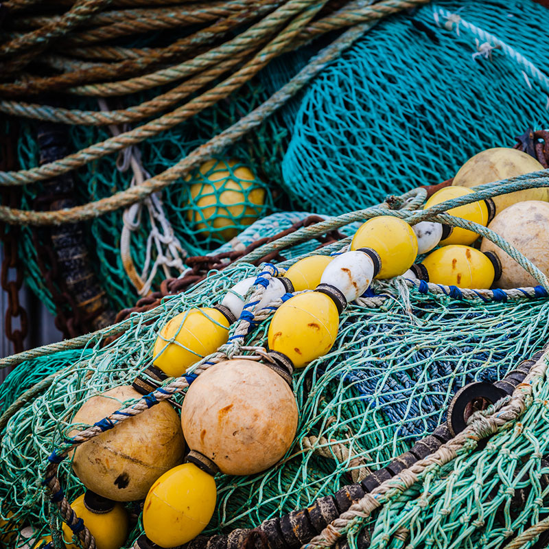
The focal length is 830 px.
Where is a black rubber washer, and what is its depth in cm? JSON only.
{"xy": [468, 401], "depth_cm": 140.4}
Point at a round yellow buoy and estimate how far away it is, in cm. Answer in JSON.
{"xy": [127, 447], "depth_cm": 141.8}
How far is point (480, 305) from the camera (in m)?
1.692
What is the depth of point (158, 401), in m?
1.434
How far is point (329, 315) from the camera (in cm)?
150.1
